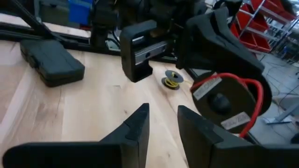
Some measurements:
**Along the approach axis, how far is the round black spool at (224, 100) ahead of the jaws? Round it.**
4 centimetres.

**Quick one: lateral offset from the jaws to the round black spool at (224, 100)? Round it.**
Right 6 centimetres.

